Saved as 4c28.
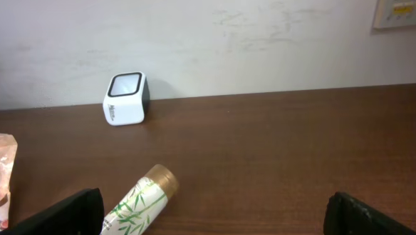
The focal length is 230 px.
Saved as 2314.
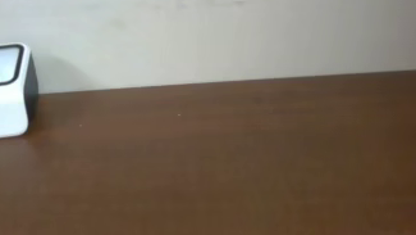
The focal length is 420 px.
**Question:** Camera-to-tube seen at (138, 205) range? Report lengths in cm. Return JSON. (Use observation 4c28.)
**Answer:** {"estimate_cm": 27.2}

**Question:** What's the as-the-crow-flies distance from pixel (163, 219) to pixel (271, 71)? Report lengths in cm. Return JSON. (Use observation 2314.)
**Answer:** {"estimate_cm": 33.9}

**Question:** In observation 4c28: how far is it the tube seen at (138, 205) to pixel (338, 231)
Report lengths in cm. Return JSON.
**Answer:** {"estimate_cm": 23.6}

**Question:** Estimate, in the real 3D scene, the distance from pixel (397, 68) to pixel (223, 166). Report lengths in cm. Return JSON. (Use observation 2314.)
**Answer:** {"estimate_cm": 35.4}

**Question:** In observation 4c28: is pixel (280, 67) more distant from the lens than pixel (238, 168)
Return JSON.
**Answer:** {"estimate": true}

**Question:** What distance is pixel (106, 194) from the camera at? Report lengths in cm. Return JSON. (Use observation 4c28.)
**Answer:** {"estimate_cm": 34.9}

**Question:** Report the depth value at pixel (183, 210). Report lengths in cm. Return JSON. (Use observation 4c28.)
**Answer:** {"estimate_cm": 30.8}

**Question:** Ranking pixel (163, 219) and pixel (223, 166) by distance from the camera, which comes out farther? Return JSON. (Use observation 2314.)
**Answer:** {"estimate": "pixel (223, 166)"}

